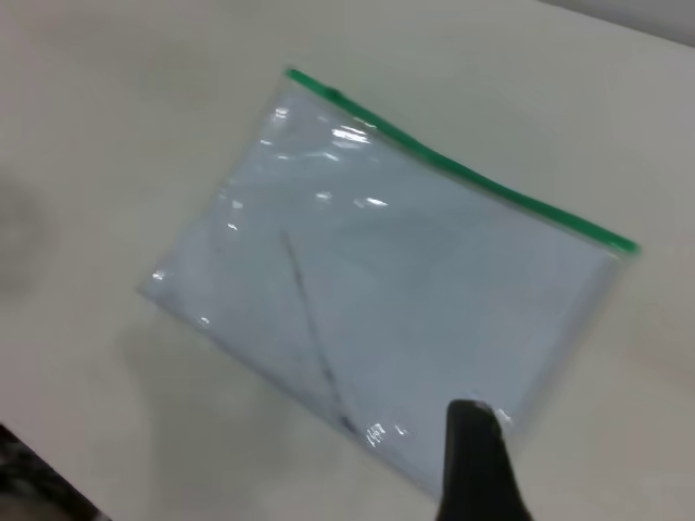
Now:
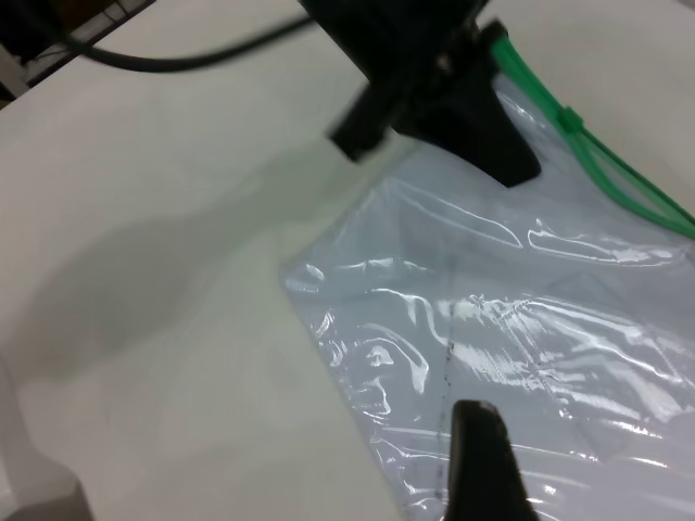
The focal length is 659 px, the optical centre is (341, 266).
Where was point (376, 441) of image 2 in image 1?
[232, 285]
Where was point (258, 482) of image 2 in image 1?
[147, 346]
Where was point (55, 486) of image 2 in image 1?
out of view
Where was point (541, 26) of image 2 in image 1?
out of view
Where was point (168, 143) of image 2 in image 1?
out of view
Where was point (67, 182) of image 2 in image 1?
out of view
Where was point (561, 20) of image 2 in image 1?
out of view
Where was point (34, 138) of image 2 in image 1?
out of view
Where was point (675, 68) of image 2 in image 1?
out of view
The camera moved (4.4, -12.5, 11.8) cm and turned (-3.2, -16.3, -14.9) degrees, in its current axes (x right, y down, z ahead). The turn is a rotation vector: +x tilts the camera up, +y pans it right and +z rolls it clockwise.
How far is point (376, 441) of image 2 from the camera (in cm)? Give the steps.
In image 1: (232, 285)
Lens distortion: small
Corrected for the turn = (232, 285) rotated by (3.2, 16.3, 14.9) degrees = (422, 244)
Shift in y = 244 - 441 = -197 px
Pixels from centre = 244 - 266 = -22 px
Depth = (focal length × move down - pixels from centre × move ahead) / shift = (659 × (-12.5) - (-22) × 11.8) / (-197) = (-8237.5 - (-259.6)) / (-197) = -7977.9 / (-197) = 40.5 cm
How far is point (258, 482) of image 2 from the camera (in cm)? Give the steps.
In image 1: (147, 346)
Lens distortion: small
Corrected for the turn = (147, 346) rotated by (3.2, 16.3, 14.9) degrees = (330, 280)
Shift in y = 280 - 482 = -202 px
Pixels from centre = 280 - 266 = 14 px
Depth = (focal length × move down - pixels from centre × move ahead) / shift = (659 × (-12.5) - 14 × 11.8) / (-202) = (-8237.5 - 165.2) / (-202) = -8402.7 / (-202) = 41.6 cm
